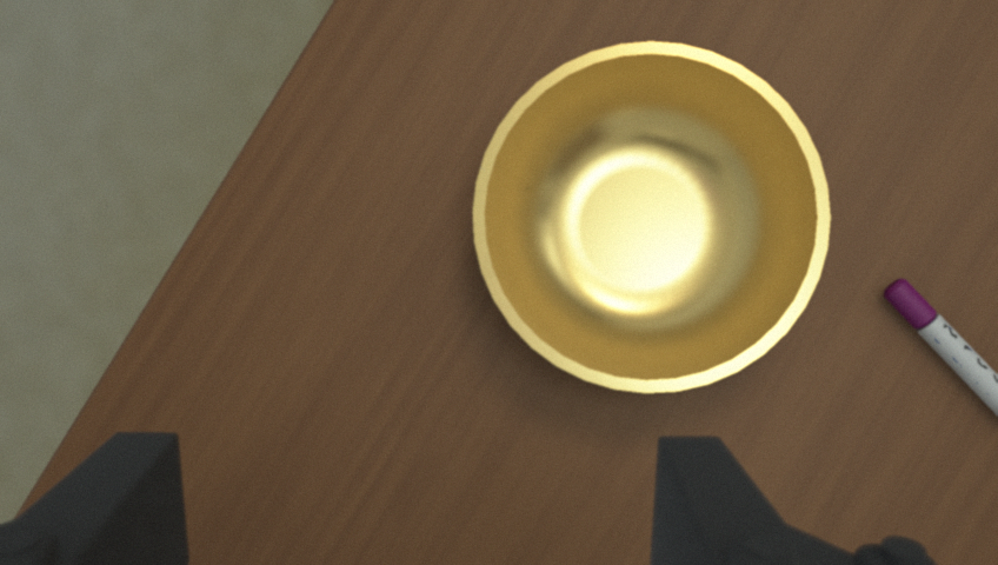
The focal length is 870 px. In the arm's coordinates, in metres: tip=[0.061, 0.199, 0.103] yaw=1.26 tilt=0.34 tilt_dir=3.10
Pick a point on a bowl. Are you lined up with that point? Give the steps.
Bowl: at (651, 217)
Going straight down, the gripper lands at: (490, 427)
Offset right in the picture ≈ 0.045 m
Offset up in the picture ≈ 0.060 m
Picture right, in the arm's axes = (cos(yaw), sin(yaw)) = (cos(1.26), sin(1.26)) = (0.306, 0.952)
Picture up, in the arm's axes = (-sin(yaw), cos(yaw)) = (-0.952, 0.306)
Move = offset right × picture right + offset up × picture up = 0.045 × (0.306, 0.952) + 0.060 × (-0.952, 0.306) = (-0.043, 0.061) m
Target = tip + move = (0.061, 0.199) + (-0.043, 0.061) = (0.018, 0.260) m
Distance to move = √((-0.043)² + 0.061²) = 0.075 m
Lined up (within 0.02 m)? 0.075 ≥ 0.02, so no
